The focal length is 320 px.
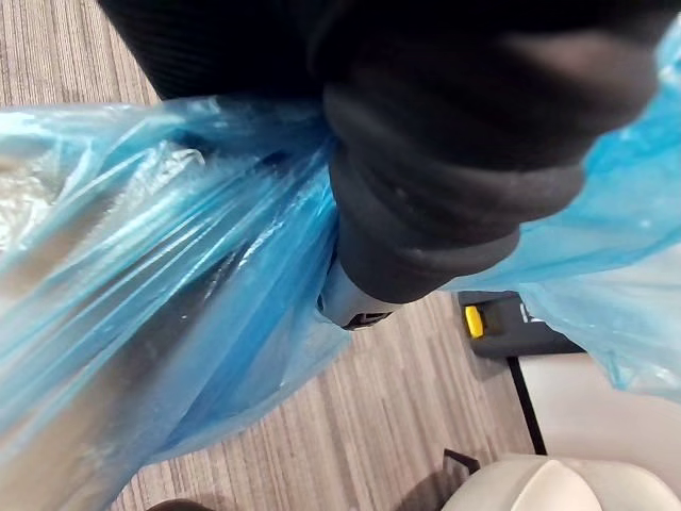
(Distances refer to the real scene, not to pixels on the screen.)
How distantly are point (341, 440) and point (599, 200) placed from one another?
0.845 metres

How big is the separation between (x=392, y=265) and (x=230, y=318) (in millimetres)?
53

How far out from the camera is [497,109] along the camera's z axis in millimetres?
45

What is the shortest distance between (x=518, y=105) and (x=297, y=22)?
0.118 ft

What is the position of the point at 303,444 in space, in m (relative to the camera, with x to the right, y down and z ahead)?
(-0.101, 0.407, 0.730)

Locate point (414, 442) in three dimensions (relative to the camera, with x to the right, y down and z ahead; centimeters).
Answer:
(19.8, 52.6, 95.4)

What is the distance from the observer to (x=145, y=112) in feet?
0.273

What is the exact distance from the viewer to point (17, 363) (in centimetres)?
8.7

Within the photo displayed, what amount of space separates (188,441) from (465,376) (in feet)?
4.051

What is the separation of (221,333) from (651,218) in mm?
126

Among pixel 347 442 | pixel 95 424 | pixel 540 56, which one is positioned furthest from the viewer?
pixel 347 442

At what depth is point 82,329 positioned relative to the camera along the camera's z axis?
0.087 metres

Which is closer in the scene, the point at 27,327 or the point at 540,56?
the point at 540,56

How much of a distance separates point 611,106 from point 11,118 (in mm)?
137

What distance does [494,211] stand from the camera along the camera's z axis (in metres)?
0.060

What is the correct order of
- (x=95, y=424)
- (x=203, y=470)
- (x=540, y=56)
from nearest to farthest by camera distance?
1. (x=540, y=56)
2. (x=95, y=424)
3. (x=203, y=470)

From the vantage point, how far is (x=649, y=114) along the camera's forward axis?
3.38 inches

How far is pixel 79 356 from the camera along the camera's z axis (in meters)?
0.091

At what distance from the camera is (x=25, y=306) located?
8.7 cm

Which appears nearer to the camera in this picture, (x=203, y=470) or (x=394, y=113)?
(x=394, y=113)

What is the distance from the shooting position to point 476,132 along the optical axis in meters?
0.049

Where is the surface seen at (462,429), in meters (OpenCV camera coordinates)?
(0.402, 0.576, 1.126)

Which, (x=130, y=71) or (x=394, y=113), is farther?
(x=130, y=71)
